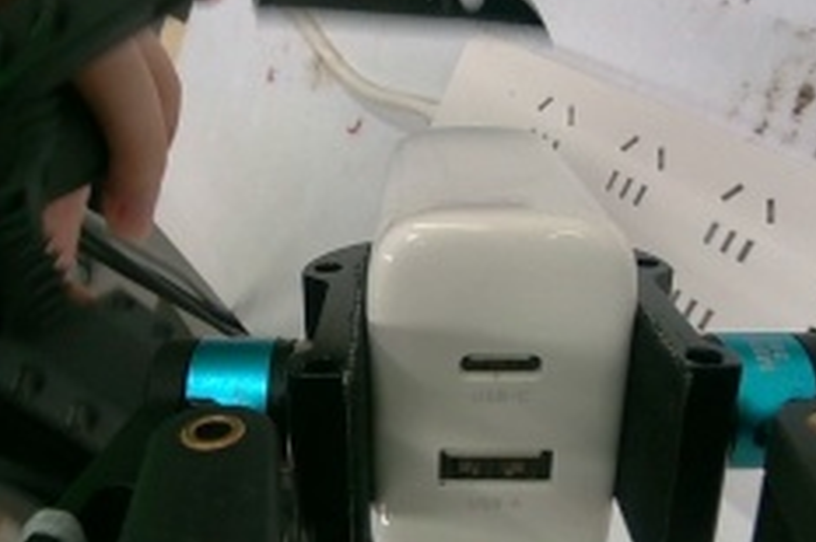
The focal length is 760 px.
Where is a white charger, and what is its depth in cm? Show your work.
Pixel: (502, 257)
Endpoints: (372, 360), (625, 360)
Apparent size = 625 - 372 = 253 px
Real size ≈ 2.9 cm
Distance = focal length × real size / apparent size = 760 × 2.9 / 253 = 8.7 cm
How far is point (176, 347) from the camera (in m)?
0.09
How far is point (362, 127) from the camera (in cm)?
41.4
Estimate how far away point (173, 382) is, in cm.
8.8
